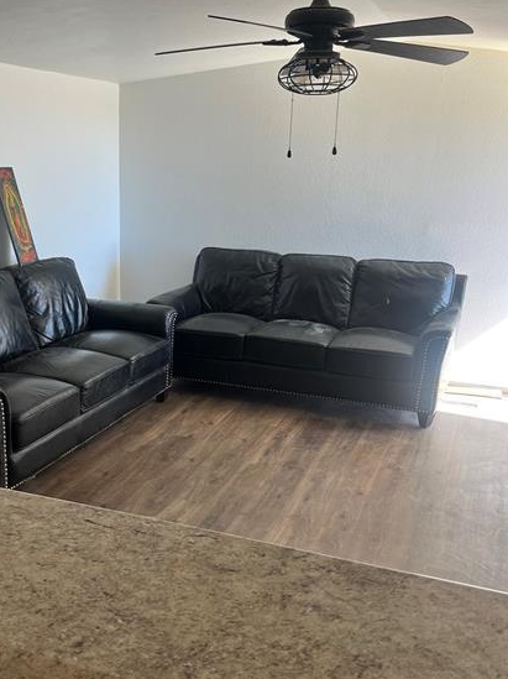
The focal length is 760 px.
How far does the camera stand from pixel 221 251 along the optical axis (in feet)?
19.1

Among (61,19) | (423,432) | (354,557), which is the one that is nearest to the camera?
(354,557)

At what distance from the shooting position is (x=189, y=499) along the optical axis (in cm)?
364

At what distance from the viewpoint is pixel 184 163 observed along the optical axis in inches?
244

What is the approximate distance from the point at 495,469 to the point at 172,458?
1759mm

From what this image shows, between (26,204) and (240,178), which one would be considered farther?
(240,178)

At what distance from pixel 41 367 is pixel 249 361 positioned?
147 cm

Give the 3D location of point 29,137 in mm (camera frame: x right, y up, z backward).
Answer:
(-1498, 1337, -5075)

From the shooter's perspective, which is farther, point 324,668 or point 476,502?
point 476,502

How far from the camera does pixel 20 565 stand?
847 mm

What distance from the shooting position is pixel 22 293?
454 centimetres

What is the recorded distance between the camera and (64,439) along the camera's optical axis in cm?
377

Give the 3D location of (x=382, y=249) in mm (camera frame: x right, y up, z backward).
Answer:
(965, 675, -5809)

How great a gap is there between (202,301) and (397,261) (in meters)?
1.46

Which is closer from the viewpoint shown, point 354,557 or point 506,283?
point 354,557

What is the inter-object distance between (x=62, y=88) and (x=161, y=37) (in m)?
1.13

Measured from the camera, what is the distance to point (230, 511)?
3.54 meters

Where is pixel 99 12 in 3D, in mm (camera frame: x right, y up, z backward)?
(-763, 1604, -3806)

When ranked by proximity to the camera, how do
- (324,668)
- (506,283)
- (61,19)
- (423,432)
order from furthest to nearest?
(506,283) > (423,432) > (61,19) > (324,668)

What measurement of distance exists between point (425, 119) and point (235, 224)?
1.62 metres

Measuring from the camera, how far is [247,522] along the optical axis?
135 inches

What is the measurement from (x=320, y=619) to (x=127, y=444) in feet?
11.8

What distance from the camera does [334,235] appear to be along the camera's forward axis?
590cm
